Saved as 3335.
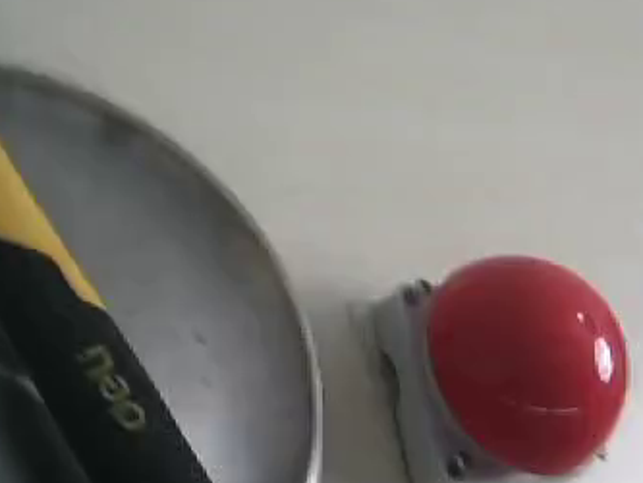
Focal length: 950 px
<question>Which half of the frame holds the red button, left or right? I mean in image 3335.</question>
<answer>right</answer>
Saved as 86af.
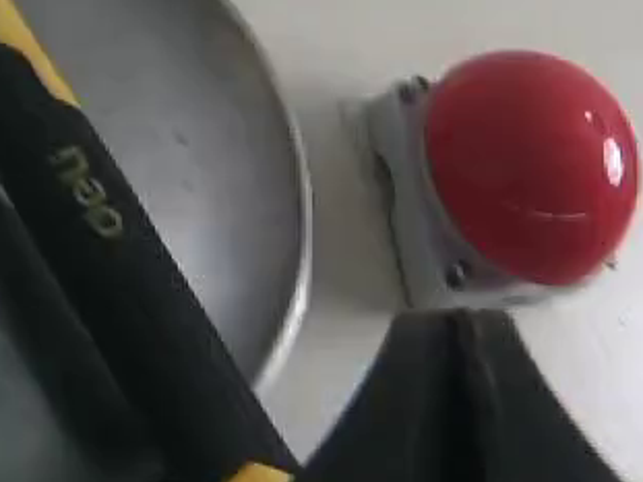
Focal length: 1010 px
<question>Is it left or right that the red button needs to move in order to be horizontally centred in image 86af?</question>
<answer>left</answer>
